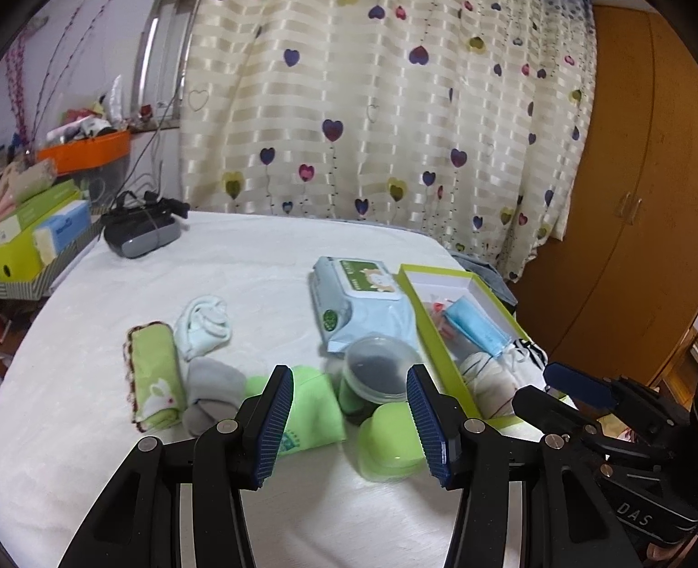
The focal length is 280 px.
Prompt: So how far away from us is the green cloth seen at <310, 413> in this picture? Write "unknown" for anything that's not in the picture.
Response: 225 mm

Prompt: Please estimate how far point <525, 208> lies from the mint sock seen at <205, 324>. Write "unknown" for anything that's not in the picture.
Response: 1090 mm

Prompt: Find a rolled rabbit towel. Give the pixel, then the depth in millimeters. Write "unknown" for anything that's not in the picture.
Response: <155, 377>, 183 mm

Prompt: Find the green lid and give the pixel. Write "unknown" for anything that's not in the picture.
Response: <390, 441>

